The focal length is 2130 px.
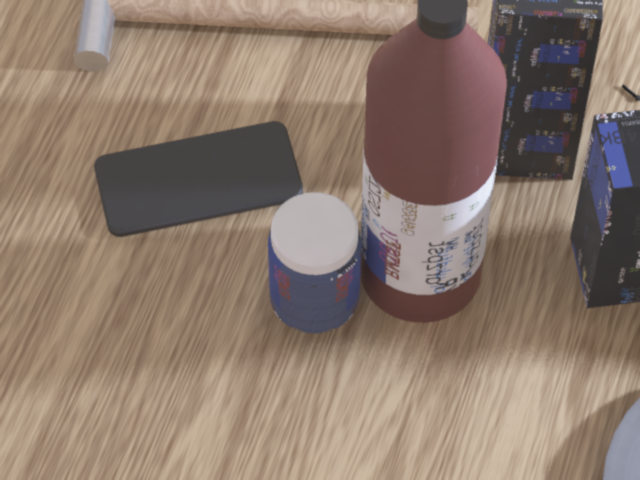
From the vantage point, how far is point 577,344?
1503 millimetres

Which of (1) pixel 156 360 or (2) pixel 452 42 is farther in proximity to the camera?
(1) pixel 156 360

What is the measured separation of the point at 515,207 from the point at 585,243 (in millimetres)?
85

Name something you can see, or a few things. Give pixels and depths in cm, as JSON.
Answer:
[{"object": "phone", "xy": [197, 178], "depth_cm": 156.6}, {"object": "box", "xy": [544, 82], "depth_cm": 147.3}]

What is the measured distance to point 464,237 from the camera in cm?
142.7

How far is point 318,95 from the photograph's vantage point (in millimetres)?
1615

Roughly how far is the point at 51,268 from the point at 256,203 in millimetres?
156

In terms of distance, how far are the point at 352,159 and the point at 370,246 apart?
0.447 ft

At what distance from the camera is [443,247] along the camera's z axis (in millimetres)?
1426

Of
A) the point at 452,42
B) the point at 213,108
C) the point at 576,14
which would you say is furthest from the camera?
the point at 213,108

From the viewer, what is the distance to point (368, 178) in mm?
1403

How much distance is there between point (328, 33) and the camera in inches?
64.78

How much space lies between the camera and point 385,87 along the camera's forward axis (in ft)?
4.32

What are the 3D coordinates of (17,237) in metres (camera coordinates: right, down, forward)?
(-0.220, -0.002, 1.548)

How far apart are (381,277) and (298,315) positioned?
63 millimetres

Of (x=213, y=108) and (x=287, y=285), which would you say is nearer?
(x=287, y=285)

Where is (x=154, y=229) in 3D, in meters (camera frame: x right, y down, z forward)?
(-0.120, -0.008, 1.549)

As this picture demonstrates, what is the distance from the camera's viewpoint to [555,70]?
4.792ft
